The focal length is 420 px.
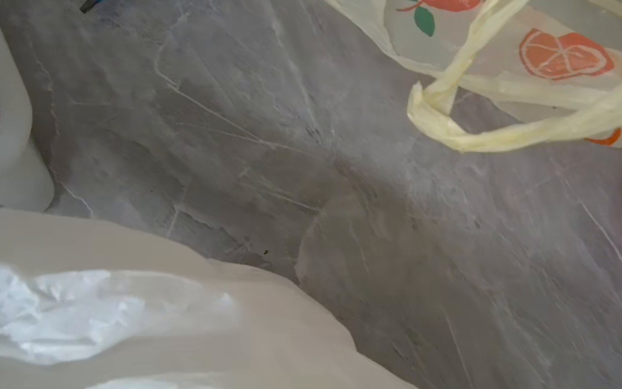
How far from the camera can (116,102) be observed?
34.8cm

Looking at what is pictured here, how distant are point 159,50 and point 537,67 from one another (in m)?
0.285

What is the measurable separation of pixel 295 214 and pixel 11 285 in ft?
0.729

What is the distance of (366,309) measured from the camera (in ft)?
0.955

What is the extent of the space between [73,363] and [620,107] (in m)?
0.191

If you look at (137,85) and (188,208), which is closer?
(188,208)

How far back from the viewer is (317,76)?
1.186 feet

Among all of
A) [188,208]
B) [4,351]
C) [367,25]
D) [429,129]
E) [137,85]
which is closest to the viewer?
[4,351]

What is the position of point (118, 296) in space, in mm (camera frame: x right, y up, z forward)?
(-47, -24, 106)

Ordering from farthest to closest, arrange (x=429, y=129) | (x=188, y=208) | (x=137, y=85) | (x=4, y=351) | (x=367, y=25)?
(x=137, y=85)
(x=188, y=208)
(x=367, y=25)
(x=429, y=129)
(x=4, y=351)

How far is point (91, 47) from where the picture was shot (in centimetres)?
36.6

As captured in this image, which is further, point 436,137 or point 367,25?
point 367,25

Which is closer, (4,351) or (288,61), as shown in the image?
(4,351)

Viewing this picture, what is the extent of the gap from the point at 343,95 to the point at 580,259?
0.226m

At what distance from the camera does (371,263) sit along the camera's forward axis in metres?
0.304

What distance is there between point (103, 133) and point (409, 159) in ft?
0.772

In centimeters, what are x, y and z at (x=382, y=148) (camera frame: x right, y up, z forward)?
(6.0, 3.3, 33.9)

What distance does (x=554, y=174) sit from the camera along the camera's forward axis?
1.091ft

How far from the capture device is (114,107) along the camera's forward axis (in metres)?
0.347

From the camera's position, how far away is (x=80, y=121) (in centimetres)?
34.2

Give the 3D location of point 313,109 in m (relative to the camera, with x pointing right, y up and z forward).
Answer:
(0.004, 0.062, 0.350)

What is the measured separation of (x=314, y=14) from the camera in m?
0.385

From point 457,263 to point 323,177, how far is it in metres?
0.120
